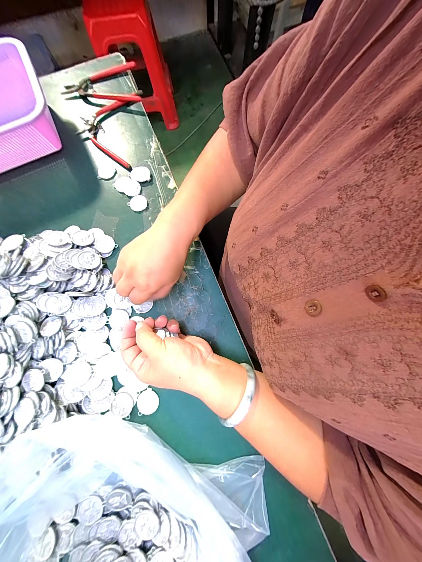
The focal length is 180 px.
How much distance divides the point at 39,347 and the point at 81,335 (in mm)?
49

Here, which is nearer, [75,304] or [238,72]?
[75,304]

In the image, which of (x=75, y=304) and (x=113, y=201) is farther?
(x=113, y=201)

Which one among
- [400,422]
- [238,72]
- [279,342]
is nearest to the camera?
[400,422]

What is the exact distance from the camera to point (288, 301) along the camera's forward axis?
0.17m

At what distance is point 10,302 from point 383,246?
403mm

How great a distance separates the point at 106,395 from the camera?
249mm

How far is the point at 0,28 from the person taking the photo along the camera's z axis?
3.347 feet

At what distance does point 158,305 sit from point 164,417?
6.04 inches

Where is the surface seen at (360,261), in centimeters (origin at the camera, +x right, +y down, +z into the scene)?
(11.1, -1.5, 13.7)

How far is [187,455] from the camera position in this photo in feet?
0.78

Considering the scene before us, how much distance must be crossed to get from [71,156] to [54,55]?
166.9cm

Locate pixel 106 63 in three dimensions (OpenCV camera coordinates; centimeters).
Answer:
(-21.4, -44.9, 37.8)

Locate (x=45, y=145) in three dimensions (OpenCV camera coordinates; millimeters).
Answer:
(-286, -233, 316)

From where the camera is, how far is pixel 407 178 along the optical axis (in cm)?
11.1

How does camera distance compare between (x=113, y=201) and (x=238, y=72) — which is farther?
(x=238, y=72)

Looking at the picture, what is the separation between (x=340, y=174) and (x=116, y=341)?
1.033 feet

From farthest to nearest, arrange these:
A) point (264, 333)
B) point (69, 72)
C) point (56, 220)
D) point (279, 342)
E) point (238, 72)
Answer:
1. point (238, 72)
2. point (69, 72)
3. point (56, 220)
4. point (264, 333)
5. point (279, 342)

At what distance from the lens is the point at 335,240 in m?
0.14

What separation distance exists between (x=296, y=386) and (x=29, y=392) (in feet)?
1.03

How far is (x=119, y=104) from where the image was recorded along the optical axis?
35.4 centimetres

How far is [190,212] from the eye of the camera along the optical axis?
229 millimetres

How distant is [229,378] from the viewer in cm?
20.0
